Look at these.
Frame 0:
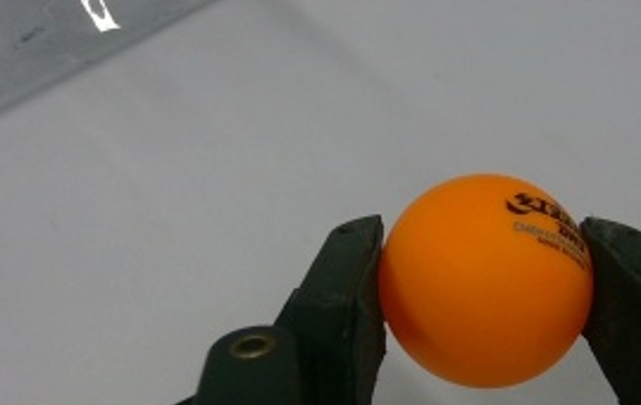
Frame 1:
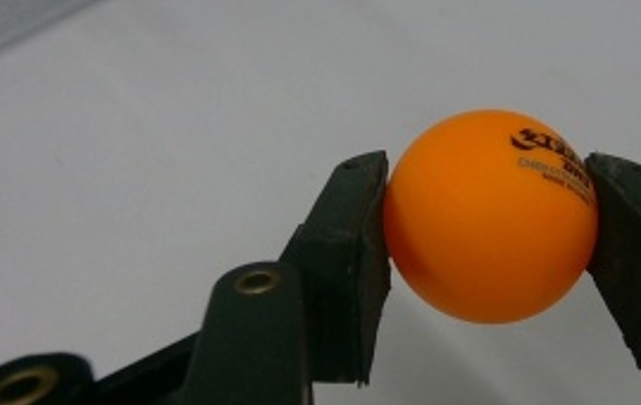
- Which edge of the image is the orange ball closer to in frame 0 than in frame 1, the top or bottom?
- Bottom.
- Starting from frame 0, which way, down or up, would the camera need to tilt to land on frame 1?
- Down.
